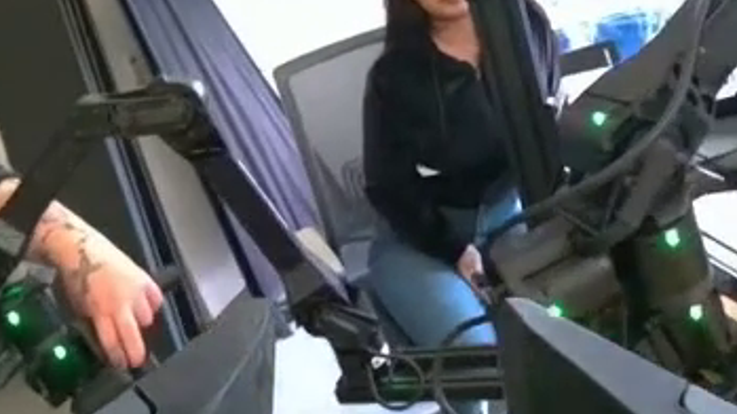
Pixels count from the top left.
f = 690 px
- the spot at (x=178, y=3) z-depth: 2959 mm.
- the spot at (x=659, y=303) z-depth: 446 mm.
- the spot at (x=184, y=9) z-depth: 2969 mm.
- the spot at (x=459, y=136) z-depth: 1402 mm.
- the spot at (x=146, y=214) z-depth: 2683 mm.
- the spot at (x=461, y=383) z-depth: 747 mm.
